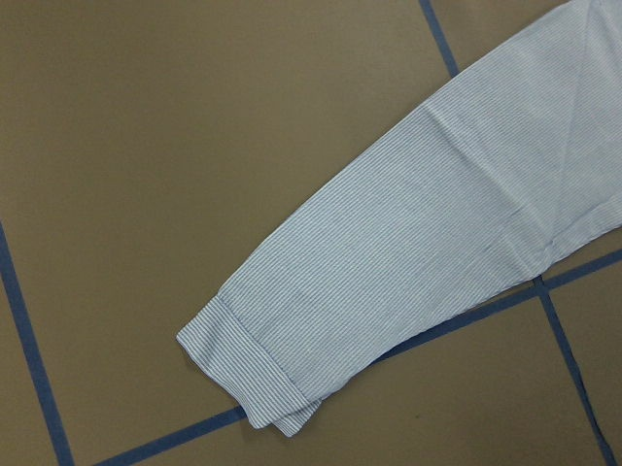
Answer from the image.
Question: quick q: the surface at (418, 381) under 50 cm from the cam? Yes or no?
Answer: Yes.

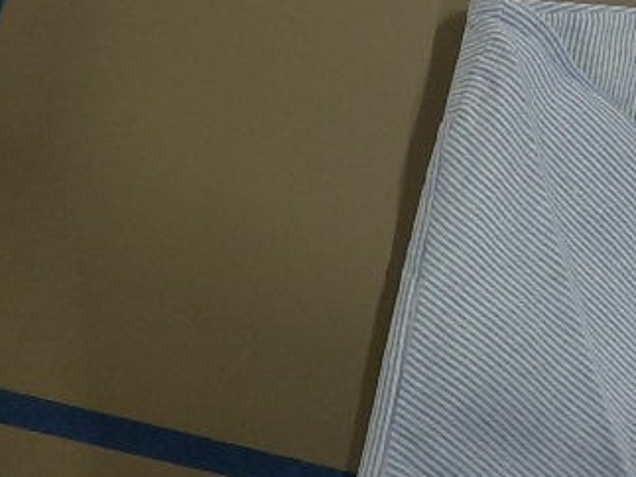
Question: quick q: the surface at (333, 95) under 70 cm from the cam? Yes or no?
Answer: Yes.

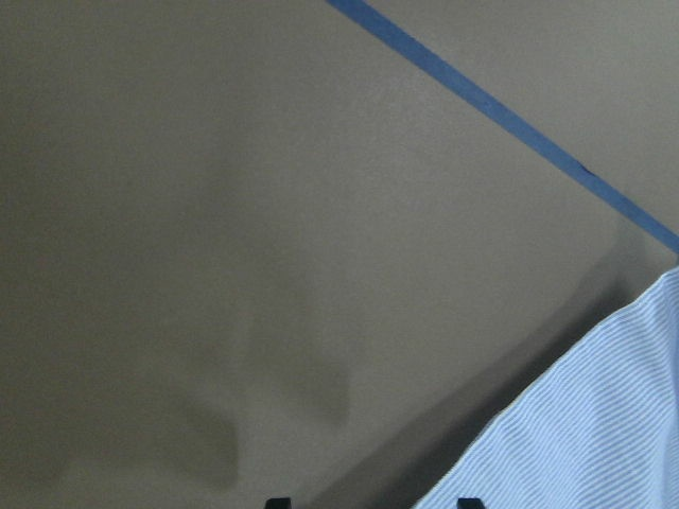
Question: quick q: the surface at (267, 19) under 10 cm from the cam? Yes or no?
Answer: No.

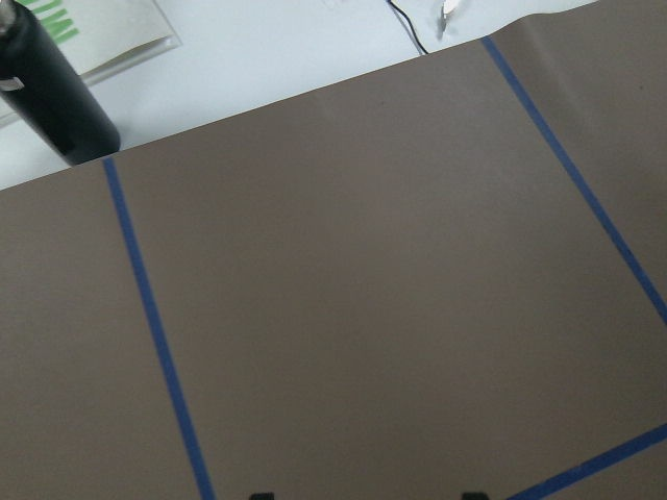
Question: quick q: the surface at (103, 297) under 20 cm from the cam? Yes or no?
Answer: No.

